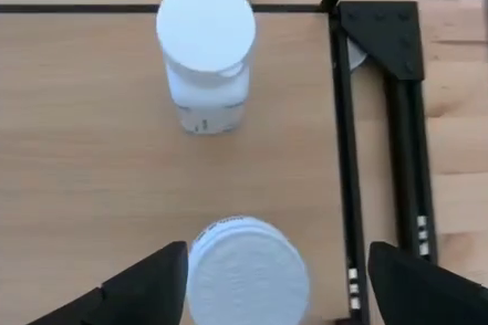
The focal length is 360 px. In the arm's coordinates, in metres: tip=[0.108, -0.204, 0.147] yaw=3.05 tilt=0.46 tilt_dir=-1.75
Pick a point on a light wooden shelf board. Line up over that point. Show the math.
Light wooden shelf board: at (29, 158)
Spot straight below the gripper: (275, 250)
Offset right in the picture ≈ -0.136 m
Offset up in the picture ≈ 0.050 m
Picture right, in the arm's axes = (cos(yaw), sin(yaw)) = (cos(3.05), sin(3.05)) = (-0.996, 0.091)
Picture up, in the arm's axes = (-sin(yaw), cos(yaw)) = (-0.091, -0.996)
Move = offset right × picture right + offset up × picture up = -0.136 × (-0.996, 0.091) + 0.050 × (-0.091, -0.996) = (0.131, -0.062) m
Goal = tip + move = (0.108, -0.204) + (0.131, -0.062) = (0.239, -0.266) m
Distance to move = √(0.131² + (-0.062)²) = 0.145 m
Lined up already (within 0.02 m)? 0.145 ≥ 0.02, so no
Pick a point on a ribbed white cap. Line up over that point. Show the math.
Ribbed white cap: at (246, 282)
Spot straight below the gripper: (275, 250)
Offset right in the picture ≈ -0.010 m
Offset up in the picture ≈ -0.011 m
Picture right, in the arm's axes = (cos(yaw), sin(yaw)) = (cos(3.05), sin(3.05)) = (-0.996, 0.091)
Picture up, in the arm's axes = (-sin(yaw), cos(yaw)) = (-0.091, -0.996)
Move = offset right × picture right + offset up × picture up = -0.010 × (-0.996, 0.091) + (-0.011) × (-0.091, -0.996) = (0.011, 0.010) m
Goal = tip + move = (0.108, -0.204) + (0.011, 0.010) = (0.119, -0.194) m
Distance to move = √(0.011² + 0.010²) = 0.015 m
Lined up already (within 0.02 m)? 0.015 < 0.02, so yes
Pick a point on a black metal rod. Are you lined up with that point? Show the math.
Black metal rod: at (346, 181)
Spot straight below the gripper: (275, 250)
Offset right in the picture ≈ 0.058 m
Offset up in the picture ≈ 0.038 m
Picture right, in the arm's axes = (cos(yaw), sin(yaw)) = (cos(3.05), sin(3.05)) = (-0.996, 0.091)
Picture up, in the arm's axes = (-sin(yaw), cos(yaw)) = (-0.091, -0.996)
Move = offset right × picture right + offset up × picture up = 0.058 × (-0.996, 0.091) + 0.038 × (-0.091, -0.996) = (-0.061, -0.033) m
Goal = tip + move = (0.108, -0.204) + (-0.061, -0.033) = (0.047, -0.237) m
Distance to move = √((-0.061)² + (-0.033)²) = 0.069 m
Lined up (within 0.02 m)? 0.069 ≥ 0.02, so no
